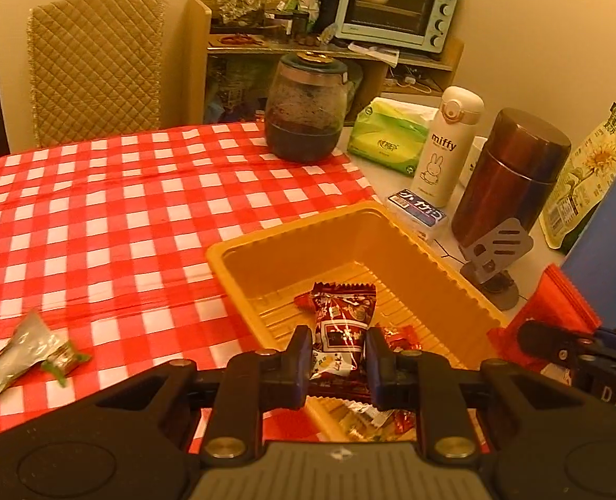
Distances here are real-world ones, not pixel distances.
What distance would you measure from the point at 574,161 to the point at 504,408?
2.249 ft

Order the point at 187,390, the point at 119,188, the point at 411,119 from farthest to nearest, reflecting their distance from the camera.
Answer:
the point at 411,119 > the point at 119,188 > the point at 187,390

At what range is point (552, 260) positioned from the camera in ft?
1.757

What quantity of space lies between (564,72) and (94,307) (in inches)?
47.11

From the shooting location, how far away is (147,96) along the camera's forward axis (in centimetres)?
107.2

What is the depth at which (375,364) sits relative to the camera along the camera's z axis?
0.107 metres

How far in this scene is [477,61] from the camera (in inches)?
45.27

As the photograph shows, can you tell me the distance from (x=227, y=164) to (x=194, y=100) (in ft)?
2.159

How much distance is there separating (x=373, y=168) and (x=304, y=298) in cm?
33.8

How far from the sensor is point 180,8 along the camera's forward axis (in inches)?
43.25

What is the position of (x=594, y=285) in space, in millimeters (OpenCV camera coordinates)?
(299, 40, 331)

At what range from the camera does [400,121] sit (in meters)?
0.624

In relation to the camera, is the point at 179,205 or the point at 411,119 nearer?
the point at 179,205

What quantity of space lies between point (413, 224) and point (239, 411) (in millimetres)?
467

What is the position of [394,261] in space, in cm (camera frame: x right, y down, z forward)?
(9.5, 1.2, 42.9)

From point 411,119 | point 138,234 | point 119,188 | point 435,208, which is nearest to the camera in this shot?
point 138,234

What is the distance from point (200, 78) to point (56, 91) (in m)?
0.455

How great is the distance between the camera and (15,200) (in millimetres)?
439

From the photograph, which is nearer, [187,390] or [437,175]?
[187,390]

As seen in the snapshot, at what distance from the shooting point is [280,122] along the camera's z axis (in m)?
0.570

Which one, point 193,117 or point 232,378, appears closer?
point 232,378

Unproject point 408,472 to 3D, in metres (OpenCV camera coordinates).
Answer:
(0.015, 0.036, 0.054)

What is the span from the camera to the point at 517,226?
42.2 cm
